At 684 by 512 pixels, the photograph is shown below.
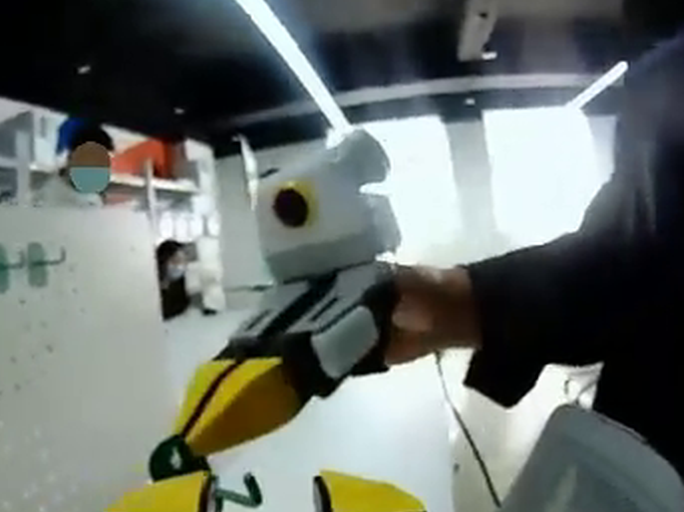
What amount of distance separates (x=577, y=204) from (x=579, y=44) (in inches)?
86.68

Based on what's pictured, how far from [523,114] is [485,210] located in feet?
4.891

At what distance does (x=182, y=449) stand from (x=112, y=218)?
1.336ft

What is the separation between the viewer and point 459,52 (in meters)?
4.175

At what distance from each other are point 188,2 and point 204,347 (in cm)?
258.2

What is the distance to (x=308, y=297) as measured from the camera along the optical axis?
0.234 meters

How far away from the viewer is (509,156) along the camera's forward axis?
5376 millimetres

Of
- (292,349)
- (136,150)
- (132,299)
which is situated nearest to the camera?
(292,349)

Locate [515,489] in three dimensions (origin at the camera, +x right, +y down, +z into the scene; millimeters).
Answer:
(155, 188, 295)

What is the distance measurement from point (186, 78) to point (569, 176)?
496.9 cm

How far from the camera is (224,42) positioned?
3269 millimetres

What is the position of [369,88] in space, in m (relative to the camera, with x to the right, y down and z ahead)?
(0.408, -2.064, 4.987)

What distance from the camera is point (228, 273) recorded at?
513.1 centimetres

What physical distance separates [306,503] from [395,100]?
5389 mm

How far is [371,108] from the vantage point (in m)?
5.390

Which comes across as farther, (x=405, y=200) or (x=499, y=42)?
(x=405, y=200)

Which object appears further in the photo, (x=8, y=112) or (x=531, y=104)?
(x=531, y=104)

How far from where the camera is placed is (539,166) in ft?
17.457

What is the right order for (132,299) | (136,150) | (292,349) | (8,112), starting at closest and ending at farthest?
1. (292,349)
2. (132,299)
3. (8,112)
4. (136,150)

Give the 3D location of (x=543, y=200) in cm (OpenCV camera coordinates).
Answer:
(279.3, -77.1, 532.8)

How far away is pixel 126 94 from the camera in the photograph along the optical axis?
11.456ft

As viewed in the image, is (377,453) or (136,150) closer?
(377,453)

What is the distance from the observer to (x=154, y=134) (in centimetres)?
440.5
